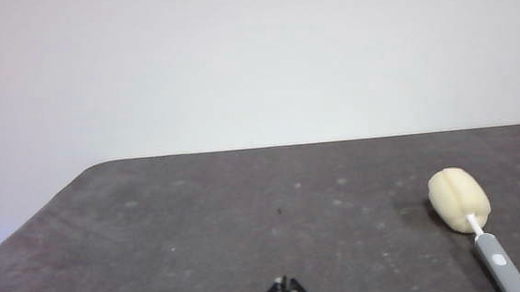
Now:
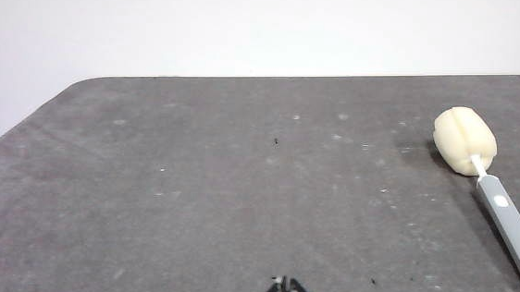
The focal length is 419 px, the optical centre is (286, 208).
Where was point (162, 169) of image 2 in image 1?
[173, 248]
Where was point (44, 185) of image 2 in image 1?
[63, 274]
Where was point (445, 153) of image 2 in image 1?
[441, 213]
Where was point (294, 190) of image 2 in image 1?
[300, 261]
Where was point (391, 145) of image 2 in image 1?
[390, 207]
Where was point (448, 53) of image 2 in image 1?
[436, 111]
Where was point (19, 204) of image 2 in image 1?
out of view
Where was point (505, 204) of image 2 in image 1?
[503, 263]
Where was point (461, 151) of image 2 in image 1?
[456, 210]
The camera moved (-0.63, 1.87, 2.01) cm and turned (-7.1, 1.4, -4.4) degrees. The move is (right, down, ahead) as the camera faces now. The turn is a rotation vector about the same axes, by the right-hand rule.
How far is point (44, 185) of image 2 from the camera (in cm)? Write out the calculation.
Same point in image 1: (63, 274)
Lens distortion: small
Without the rotation = (63, 274) rotated by (7.1, -1.4, 4.4) degrees = (49, 204)
Disparity in y = 204 - 185 = 19 px
Pixels from centre = 204 - 208 = -4 px
Depth = (focal length * move down - pixels from centre * move ahead) / disparity = (419 * 1.87 - (-4) * 2.01) / 19 = (783.53 - (-8.04)) / 19 = 791.57 / 19 = 41.7 cm
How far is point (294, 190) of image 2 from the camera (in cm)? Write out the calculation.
Same point in image 1: (300, 261)
Lens distortion: small
Without the rotation = (300, 261) rotated by (7.1, -1.4, 4.4) degrees = (288, 209)
Disparity in y = 209 - 190 = 19 px
Pixels from centre = 209 - 208 = 1 px
Depth = (focal length * move down - pixels from centre * move ahead) / disparity = (419 * 1.87 - 1 * 2.01) / 19 = (783.53 - 2.01) / 19 = 781.52 / 19 = 41.1 cm
